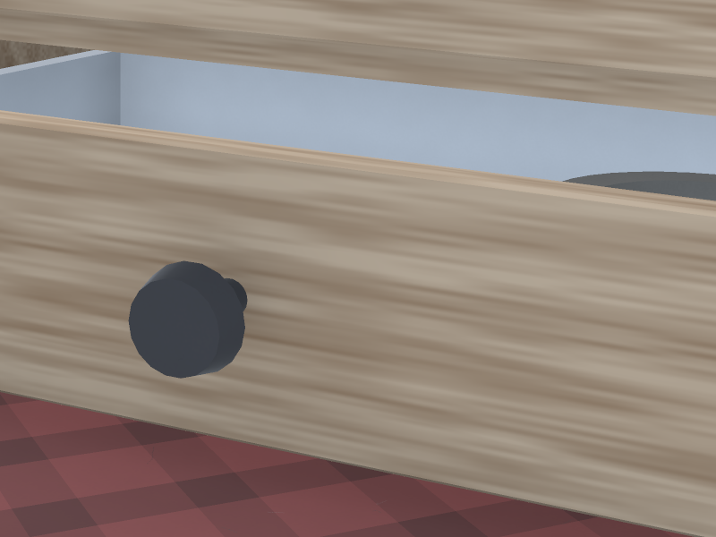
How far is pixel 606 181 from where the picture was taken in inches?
18.16

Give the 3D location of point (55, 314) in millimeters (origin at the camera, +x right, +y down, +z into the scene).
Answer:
(-80, 12, 390)

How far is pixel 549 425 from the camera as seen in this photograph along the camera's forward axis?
34.3 centimetres

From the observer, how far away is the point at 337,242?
35.3 centimetres

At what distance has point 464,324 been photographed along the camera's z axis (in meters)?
0.345

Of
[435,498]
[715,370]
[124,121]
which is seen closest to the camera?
[715,370]

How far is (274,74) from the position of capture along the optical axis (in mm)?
584

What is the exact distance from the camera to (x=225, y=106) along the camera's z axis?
595 mm

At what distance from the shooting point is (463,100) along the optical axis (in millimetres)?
556

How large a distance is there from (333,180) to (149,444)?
0.332 feet

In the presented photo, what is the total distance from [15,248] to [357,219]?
99mm

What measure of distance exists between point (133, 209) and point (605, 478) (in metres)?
0.133

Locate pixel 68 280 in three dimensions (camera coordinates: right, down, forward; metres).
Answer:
(-0.075, 0.003, 0.386)

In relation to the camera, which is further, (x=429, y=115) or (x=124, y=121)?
(x=124, y=121)

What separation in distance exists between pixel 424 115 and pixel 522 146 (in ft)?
0.130

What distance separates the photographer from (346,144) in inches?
22.79

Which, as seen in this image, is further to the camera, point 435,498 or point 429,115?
point 429,115

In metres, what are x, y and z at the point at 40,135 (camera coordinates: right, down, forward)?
(-0.081, -0.034, 0.378)

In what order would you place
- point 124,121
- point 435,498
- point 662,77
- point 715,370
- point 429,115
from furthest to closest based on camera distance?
point 124,121, point 429,115, point 662,77, point 435,498, point 715,370

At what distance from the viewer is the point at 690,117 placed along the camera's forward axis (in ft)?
1.722

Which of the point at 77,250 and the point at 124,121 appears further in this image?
the point at 124,121

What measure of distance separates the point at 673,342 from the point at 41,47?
1.105ft
